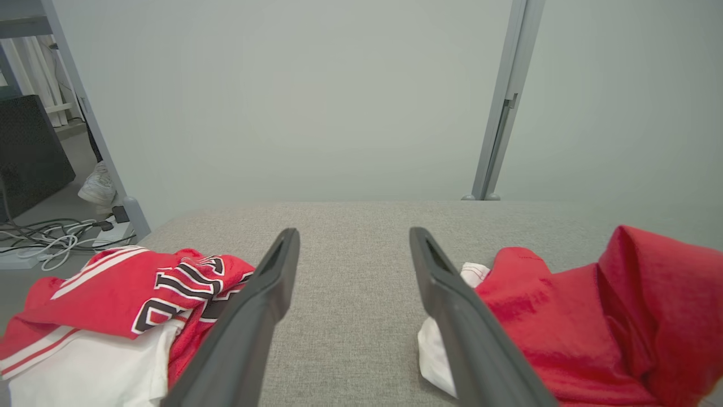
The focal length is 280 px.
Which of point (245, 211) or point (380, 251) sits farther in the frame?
point (245, 211)

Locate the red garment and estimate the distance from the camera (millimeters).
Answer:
(582, 316), 190 millimeters

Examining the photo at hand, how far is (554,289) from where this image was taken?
0.209m

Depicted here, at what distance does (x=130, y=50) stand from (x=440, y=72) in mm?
702

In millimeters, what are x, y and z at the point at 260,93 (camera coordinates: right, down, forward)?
(-243, -286, 649)

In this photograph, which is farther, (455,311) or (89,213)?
(89,213)

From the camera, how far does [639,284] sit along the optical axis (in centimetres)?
17.1

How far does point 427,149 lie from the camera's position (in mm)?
721

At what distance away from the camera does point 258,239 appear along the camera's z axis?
364mm

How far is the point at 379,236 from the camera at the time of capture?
364 mm

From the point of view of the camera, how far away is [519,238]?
0.358 m

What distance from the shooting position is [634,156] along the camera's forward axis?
739 mm

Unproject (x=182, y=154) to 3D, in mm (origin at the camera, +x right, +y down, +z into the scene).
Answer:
(-477, -160, 718)

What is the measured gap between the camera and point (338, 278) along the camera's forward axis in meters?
0.292

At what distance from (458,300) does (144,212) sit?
0.994 meters

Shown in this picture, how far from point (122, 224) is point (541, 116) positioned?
149.8cm

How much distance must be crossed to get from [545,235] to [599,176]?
1.980ft

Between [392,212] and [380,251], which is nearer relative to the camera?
[380,251]
